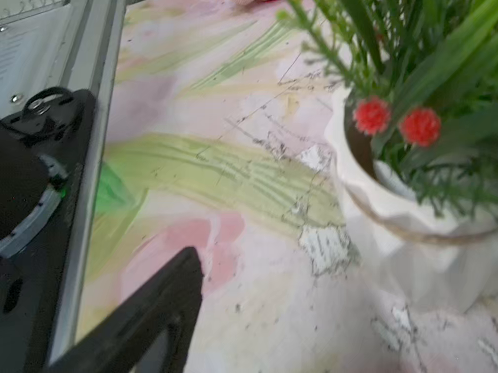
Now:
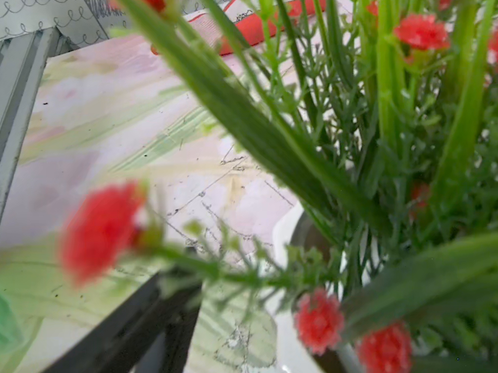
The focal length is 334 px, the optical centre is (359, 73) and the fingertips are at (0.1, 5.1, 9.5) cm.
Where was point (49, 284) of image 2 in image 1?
[149, 166]
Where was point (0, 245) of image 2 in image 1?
[109, 140]
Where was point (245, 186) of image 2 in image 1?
[299, 102]
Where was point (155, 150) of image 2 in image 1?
[223, 74]
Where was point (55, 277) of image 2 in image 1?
[153, 162]
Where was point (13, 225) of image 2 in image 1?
[117, 127]
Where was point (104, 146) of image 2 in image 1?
[181, 71]
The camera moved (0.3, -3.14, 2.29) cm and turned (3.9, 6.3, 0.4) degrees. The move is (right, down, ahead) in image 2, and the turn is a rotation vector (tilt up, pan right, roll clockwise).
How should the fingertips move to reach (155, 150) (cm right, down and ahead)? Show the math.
Same point in image 1: (223, 74)
Lens distortion: small, but non-square pixels can throw off triangulation
Depth ≈ 23.9 cm
Right of the camera ≈ -14.6 cm
Down from the camera ≈ 5.1 cm
From the fingertips = (right, down, depth) − fingertips = (-14.6, 5.1, 23.9) − (0.1, 5.1, 9.5) = (-14.7, 0.0, 14.4) cm
Between the fingers? no
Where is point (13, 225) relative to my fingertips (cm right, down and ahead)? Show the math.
Same point in image 1: (117, 127)
Lens distortion: small, but non-square pixels can throw off triangulation
Depth ≈ 20.2 cm
Right of the camera ≈ -21.0 cm
Down from the camera ≈ 8.6 cm
From the fingertips = (right, down, depth) − fingertips = (-21.0, 8.6, 20.2) − (0.1, 5.1, 9.5) = (-21.1, 3.5, 10.7) cm
Between the fingers? no
